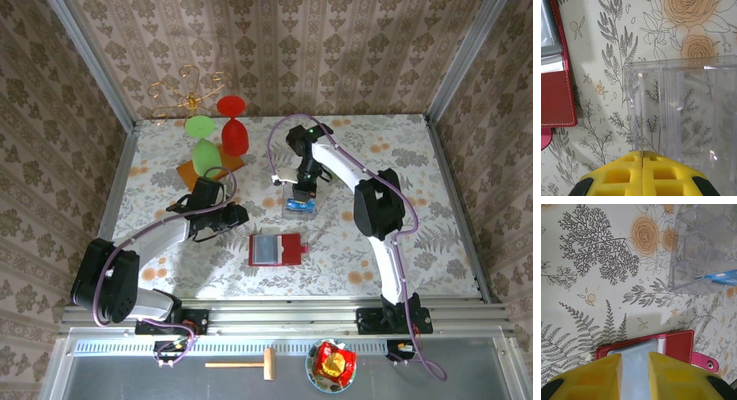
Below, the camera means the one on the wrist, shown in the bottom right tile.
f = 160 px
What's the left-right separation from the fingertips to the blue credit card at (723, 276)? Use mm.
Best guess: 103 millimetres right.
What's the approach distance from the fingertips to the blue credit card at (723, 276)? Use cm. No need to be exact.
It's 11 centimetres.
